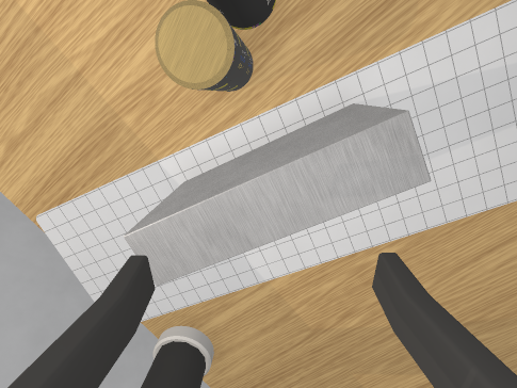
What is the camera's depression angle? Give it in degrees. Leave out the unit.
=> 70
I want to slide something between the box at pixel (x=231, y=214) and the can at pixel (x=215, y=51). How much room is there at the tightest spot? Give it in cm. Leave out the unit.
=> 6.7
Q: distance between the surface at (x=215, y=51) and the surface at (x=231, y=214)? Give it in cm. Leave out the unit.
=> 11.0
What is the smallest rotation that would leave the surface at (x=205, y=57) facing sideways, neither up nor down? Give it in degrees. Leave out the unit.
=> 90
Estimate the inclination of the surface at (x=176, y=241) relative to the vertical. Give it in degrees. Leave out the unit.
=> 90
